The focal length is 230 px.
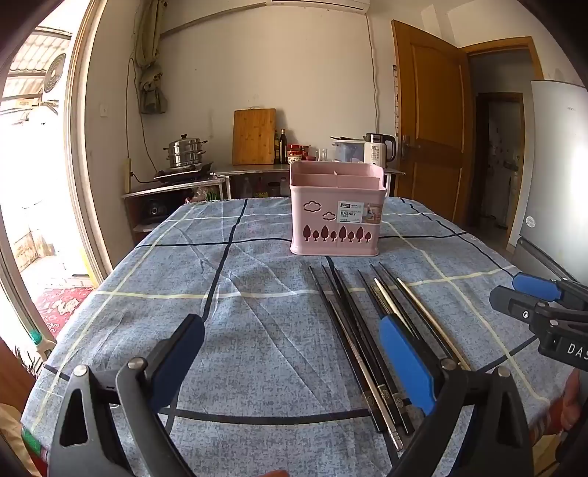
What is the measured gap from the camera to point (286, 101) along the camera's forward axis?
4.586 ft

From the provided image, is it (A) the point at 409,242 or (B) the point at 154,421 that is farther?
(A) the point at 409,242

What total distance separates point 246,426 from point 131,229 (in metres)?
1.559

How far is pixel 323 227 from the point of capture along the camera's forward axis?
33.9cm

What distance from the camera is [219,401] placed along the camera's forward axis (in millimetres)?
140

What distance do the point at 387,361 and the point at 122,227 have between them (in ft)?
5.070

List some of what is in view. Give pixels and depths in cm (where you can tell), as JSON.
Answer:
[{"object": "bench", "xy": [257, 330], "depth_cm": 21.1}, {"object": "pink plastic utensil basket", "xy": [334, 219], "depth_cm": 32.9}, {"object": "refrigerator", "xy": [551, 165]}]

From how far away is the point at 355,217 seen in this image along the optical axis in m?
0.324

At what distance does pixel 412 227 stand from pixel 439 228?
8.0cm

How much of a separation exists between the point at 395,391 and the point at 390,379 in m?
0.012

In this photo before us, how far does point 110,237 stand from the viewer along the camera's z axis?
41.07 inches

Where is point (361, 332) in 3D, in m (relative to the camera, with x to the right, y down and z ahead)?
(0.070, 0.079, 0.207)

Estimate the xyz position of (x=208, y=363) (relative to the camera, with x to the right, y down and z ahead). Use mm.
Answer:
(-72, 98, 173)

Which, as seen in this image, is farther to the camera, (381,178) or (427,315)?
(381,178)

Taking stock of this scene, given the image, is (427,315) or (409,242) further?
(409,242)

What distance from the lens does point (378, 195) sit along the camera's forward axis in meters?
0.303

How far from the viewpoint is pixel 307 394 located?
15.0 centimetres

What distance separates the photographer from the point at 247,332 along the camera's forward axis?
208 mm
